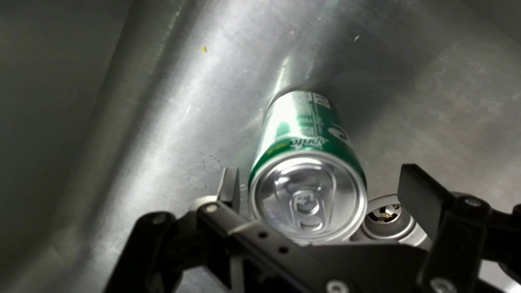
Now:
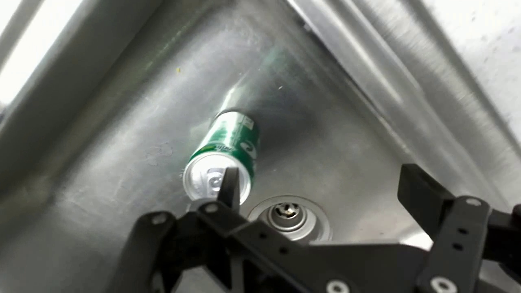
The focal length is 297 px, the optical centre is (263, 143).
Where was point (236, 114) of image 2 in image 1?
[298, 93]
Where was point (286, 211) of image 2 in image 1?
[384, 213]
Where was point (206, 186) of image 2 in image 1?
[287, 215]
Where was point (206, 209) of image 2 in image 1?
on the gripper
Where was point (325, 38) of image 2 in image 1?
out of view
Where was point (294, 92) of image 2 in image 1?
[380, 39]
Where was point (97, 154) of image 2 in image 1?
[128, 188]
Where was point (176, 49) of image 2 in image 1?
[195, 17]
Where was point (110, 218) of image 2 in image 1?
hidden
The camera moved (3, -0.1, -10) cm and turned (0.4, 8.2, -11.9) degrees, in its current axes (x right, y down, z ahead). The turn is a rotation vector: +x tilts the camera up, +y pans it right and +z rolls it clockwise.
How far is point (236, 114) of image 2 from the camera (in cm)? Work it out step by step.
Same point in image 1: (298, 93)
Lens distortion: small
Corrected for the turn = (298, 93) rotated by (-0.4, -8.2, 11.9) degrees = (265, 99)
Disparity in x = 265 - 236 = 29 px
Pixels from centre = 265 - 263 = 2 px
Depth = (focal length * move right - pixels from centre * move ahead) / disparity = (297 * 3 - 2 * (-10)) / 29 = (891 - (-20)) / 29 = 911 / 29 = 31.4 cm
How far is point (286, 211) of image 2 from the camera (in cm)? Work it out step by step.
Same point in image 1: (384, 213)
Lens distortion: small
Corrected for the turn = (384, 213) rotated by (-0.4, -8.2, 11.9) degrees = (321, 230)
Disparity in x = 321 - 286 = 35 px
Pixels from centre = 321 - 263 = 58 px
Depth = (focal length * move right - pixels from centre * move ahead) / disparity = (297 * 3 - 58 * (-10)) / 35 = (891 - (-580)) / 35 = 1471 / 35 = 42.0 cm
